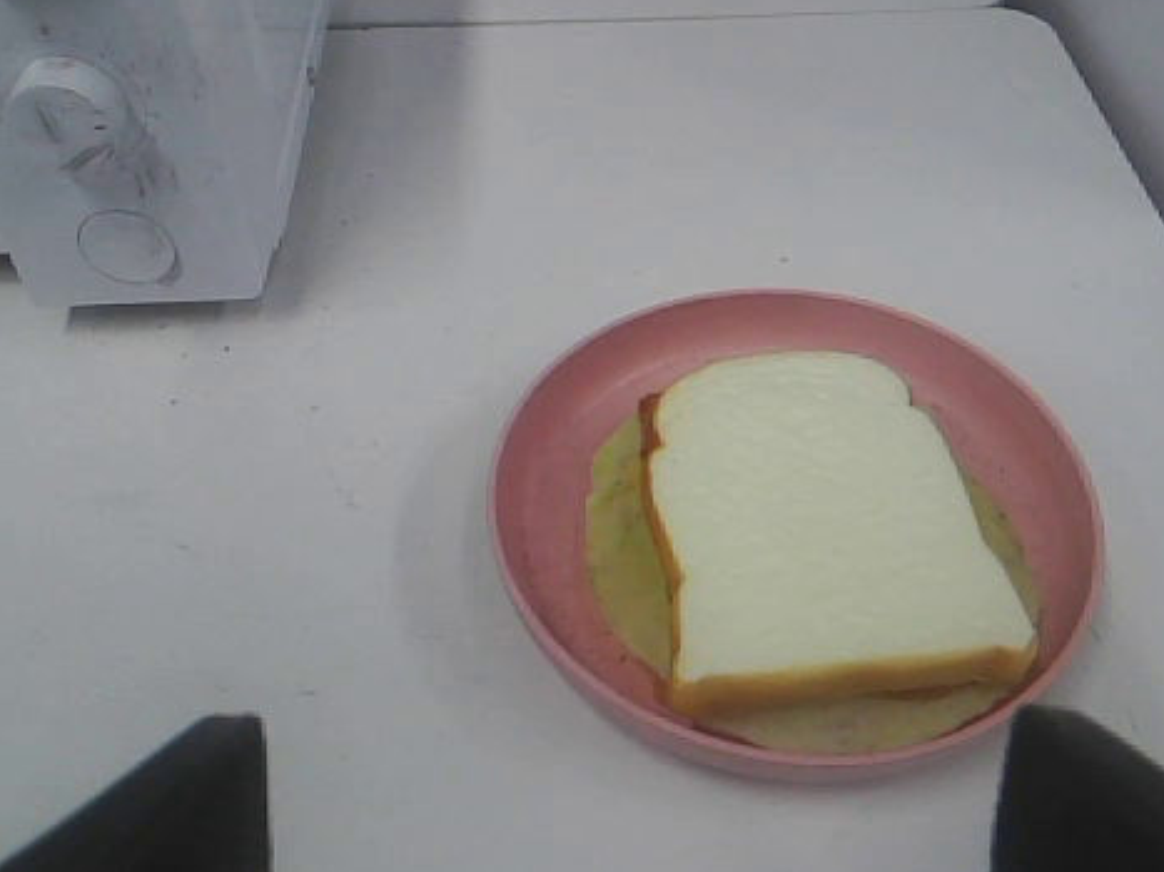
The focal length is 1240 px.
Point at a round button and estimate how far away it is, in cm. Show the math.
Position in the image: (125, 245)
Edge pixels: (78, 246), (175, 246)
Span in pixels = 175 − 78 = 97 px
Real span ≈ 3.7 cm
Distance from the camera = focal length × real span ÷ span in pixels = 1240 × 3.7 ÷ 97 = 47.3 cm
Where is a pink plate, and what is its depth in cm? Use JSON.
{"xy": [1008, 437], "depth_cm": 45.7}
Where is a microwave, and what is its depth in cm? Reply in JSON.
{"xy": [76, 103], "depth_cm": 42.5}
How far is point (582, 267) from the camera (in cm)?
55.0
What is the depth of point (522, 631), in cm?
41.8
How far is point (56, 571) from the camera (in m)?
0.437
